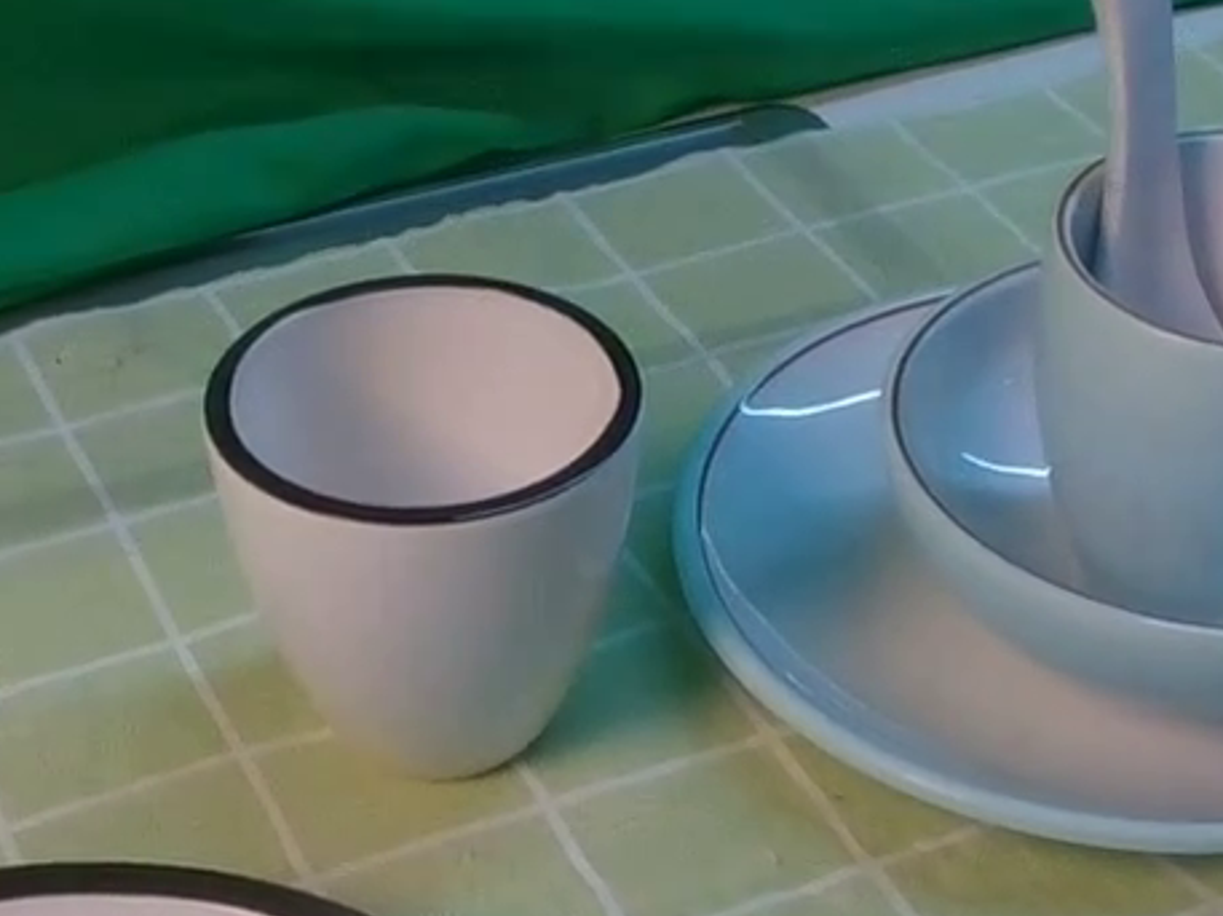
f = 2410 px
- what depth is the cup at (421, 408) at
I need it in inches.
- 17.6 in.
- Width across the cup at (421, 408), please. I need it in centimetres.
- Approximately 6.8 cm.
